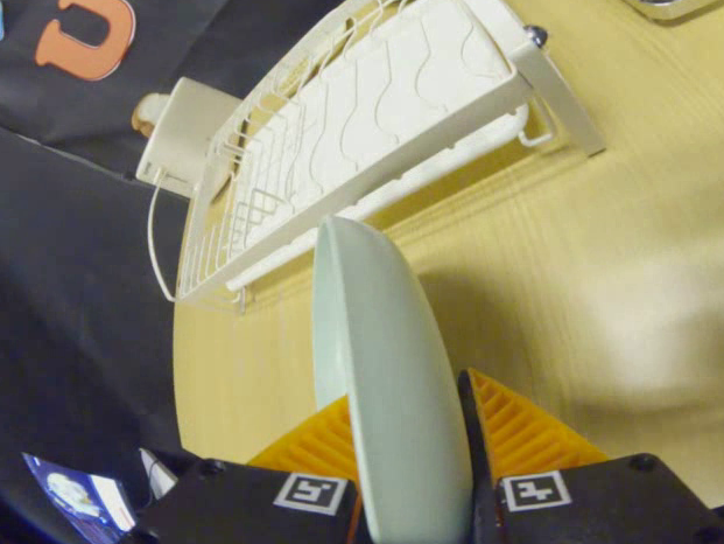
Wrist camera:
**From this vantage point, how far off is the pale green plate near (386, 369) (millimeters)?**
Somewhere near 95 millimeters.

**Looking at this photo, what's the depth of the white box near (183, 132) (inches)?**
About 20.0 inches.

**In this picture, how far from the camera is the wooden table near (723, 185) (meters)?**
Around 0.114 meters.

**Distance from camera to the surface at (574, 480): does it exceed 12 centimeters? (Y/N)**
N

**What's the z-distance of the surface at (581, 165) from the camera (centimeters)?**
18.0 centimeters from the camera.

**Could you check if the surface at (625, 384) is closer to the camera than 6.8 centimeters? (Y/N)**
N

